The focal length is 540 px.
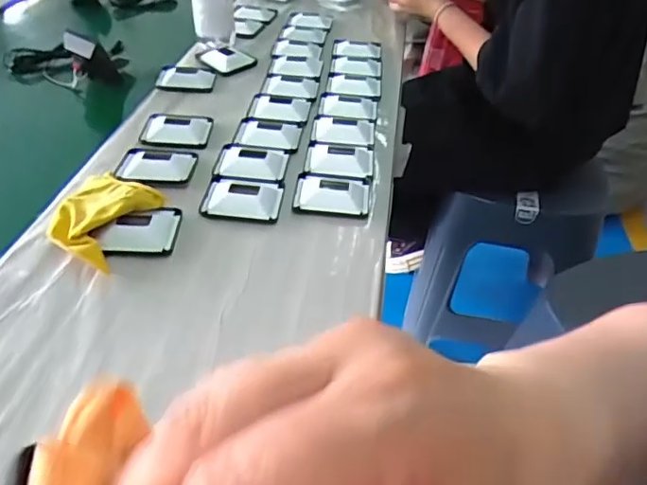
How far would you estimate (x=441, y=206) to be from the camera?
54.24 inches

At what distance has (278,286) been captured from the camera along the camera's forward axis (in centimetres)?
49.4

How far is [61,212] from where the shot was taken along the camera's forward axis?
49.0 cm

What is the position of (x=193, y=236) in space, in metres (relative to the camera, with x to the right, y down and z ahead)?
(-0.125, -0.006, 0.516)

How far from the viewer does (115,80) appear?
2.466 feet

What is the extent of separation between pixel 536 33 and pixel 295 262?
0.89m

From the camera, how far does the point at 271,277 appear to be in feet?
1.64

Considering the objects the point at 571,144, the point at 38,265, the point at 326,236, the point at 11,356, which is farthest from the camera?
the point at 571,144

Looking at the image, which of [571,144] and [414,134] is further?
[571,144]

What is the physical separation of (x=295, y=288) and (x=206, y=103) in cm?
34.2

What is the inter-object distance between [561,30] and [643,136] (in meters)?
0.82

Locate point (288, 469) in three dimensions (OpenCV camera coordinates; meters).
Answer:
(-0.006, 0.040, 0.096)

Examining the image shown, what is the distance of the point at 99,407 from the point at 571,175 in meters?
1.87

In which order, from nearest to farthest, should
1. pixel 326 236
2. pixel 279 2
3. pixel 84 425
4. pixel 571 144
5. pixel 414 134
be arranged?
1. pixel 84 425
2. pixel 326 236
3. pixel 279 2
4. pixel 414 134
5. pixel 571 144

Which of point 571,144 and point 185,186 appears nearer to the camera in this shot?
point 185,186

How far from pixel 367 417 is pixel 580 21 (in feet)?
4.43

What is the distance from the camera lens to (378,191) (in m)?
0.59

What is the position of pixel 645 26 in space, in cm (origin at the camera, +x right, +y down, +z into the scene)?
(81.4, -54.4, 136.1)

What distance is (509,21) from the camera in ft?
3.31

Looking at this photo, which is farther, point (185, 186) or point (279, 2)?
point (279, 2)

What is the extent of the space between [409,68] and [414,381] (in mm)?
2096

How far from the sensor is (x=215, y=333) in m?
0.44

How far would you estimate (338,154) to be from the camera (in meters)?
0.61
